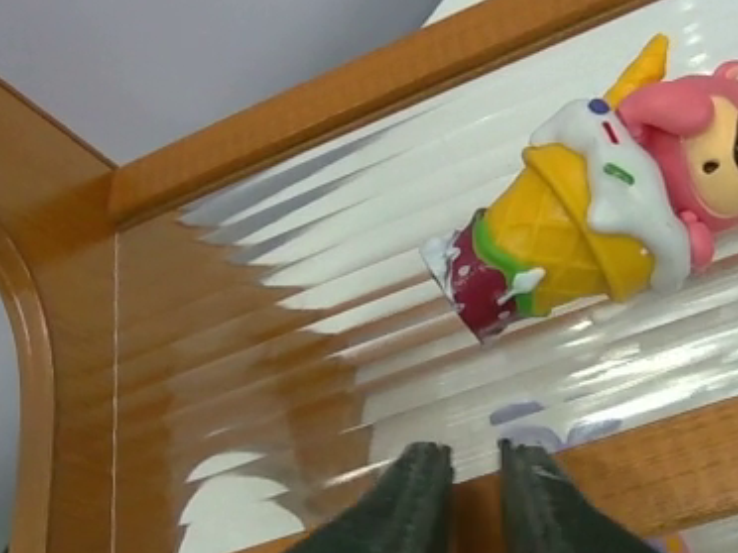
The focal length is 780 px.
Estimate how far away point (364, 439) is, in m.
0.17
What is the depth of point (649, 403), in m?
0.15
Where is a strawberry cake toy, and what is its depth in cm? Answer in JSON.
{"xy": [639, 173], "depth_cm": 13.9}
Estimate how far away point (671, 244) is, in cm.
14.1
